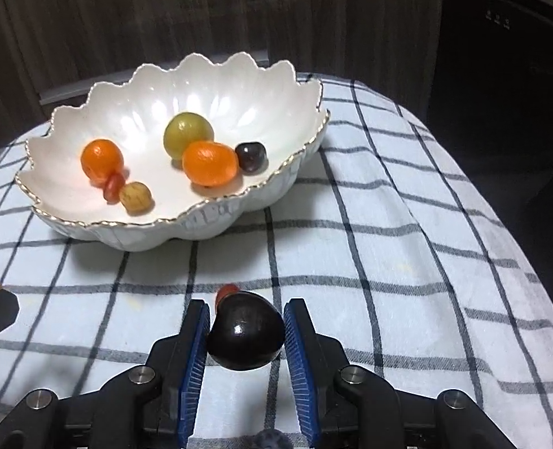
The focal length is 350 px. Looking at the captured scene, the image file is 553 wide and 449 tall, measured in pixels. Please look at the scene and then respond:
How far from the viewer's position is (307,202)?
28.4cm

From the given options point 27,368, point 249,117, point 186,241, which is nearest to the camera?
point 27,368

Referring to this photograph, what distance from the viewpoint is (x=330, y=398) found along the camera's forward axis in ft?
0.228

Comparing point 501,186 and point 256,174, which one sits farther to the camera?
point 501,186

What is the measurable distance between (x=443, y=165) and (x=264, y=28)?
0.536 meters

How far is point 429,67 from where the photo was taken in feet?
2.365

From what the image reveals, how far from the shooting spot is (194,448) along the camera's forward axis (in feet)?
0.509

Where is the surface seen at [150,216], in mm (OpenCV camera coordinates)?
(-103, -6, 275)

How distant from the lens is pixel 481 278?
8.44 inches

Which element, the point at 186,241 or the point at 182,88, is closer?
the point at 186,241

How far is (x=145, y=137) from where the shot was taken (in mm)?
365

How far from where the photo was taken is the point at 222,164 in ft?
0.895

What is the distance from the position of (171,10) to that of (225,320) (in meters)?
0.710

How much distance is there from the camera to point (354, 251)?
0.805 feet

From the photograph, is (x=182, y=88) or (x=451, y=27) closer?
(x=182, y=88)

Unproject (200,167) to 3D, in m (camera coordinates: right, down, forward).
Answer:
(-0.060, -0.046, 0.271)

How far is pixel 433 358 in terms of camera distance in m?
0.182

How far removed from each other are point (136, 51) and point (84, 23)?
0.466 feet

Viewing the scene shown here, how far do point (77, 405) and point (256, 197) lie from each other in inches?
6.95

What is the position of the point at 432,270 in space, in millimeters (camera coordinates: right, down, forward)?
(105, 31, 216)

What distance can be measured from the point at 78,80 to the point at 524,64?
914mm

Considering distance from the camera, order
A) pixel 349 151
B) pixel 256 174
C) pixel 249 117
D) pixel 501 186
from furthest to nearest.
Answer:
pixel 501 186 > pixel 249 117 > pixel 349 151 > pixel 256 174

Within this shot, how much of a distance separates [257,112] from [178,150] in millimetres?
103
